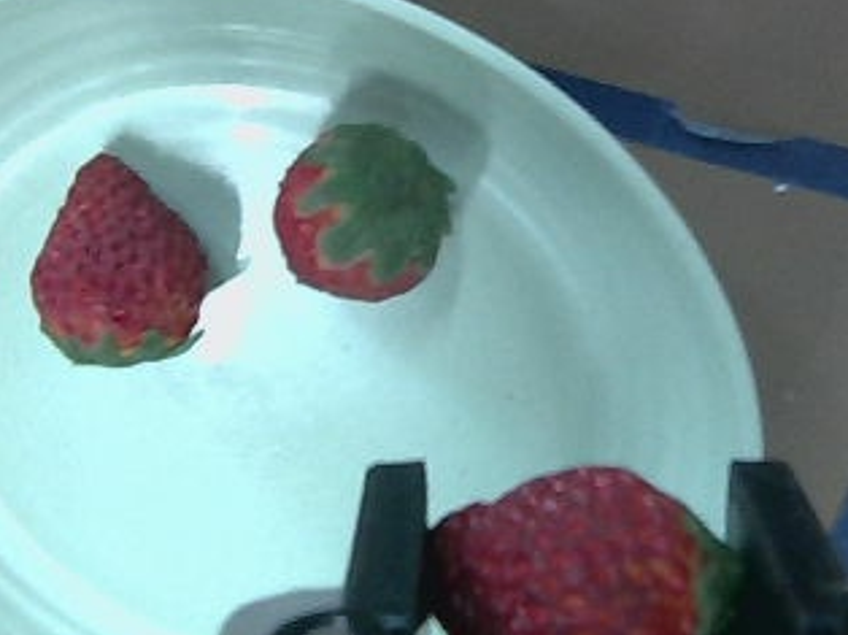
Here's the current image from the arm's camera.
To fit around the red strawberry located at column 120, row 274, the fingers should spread 3.3cm.
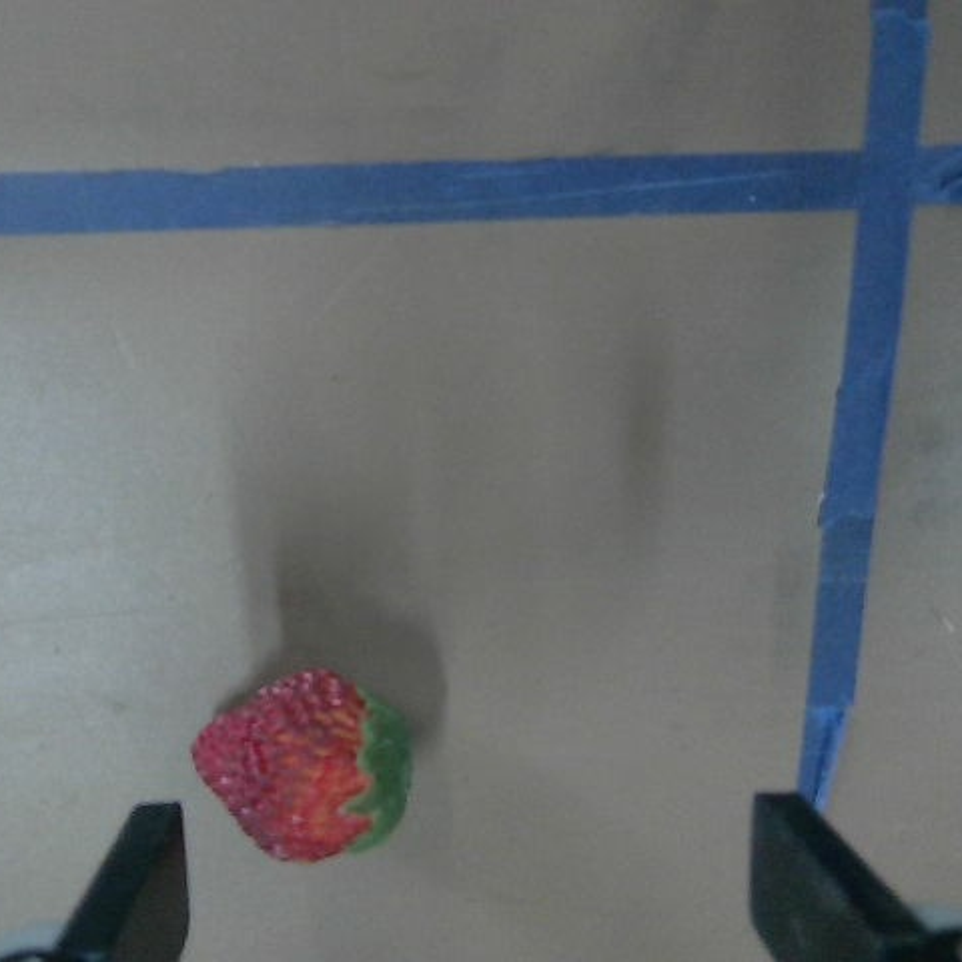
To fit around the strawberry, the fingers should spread 3.2cm.
